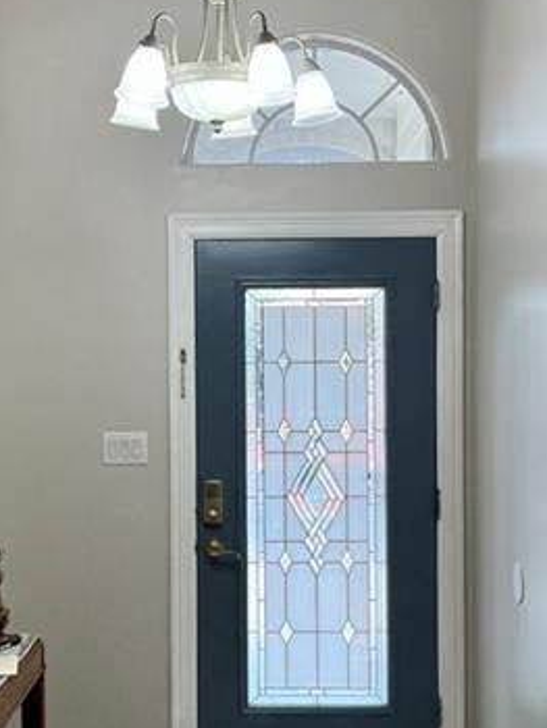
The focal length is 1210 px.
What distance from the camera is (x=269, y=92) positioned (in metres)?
3.26

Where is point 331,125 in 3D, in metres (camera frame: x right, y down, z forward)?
(0.21, -0.87, 4.48)

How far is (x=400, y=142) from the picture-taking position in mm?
4525

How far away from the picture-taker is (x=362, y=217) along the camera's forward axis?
442 cm

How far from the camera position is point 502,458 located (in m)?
3.92

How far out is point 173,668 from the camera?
4.42m

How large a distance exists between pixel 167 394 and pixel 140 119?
129 centimetres

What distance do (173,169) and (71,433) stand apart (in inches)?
40.8

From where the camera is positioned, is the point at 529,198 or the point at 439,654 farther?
the point at 439,654

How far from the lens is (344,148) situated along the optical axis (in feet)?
14.7

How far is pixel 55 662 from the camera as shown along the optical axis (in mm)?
4444

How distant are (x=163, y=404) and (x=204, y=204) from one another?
744 mm

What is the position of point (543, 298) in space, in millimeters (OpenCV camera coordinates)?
(736, -177, 3348)

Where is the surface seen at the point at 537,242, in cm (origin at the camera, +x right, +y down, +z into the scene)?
(74, -34, 343)

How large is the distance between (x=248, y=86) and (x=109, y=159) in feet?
4.40

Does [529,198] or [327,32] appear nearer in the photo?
[529,198]

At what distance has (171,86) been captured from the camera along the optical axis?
325cm

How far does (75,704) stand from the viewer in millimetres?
4446

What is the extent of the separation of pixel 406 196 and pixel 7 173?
4.80 feet

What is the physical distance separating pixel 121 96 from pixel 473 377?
1.74 m

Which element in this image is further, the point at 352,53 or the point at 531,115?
the point at 352,53
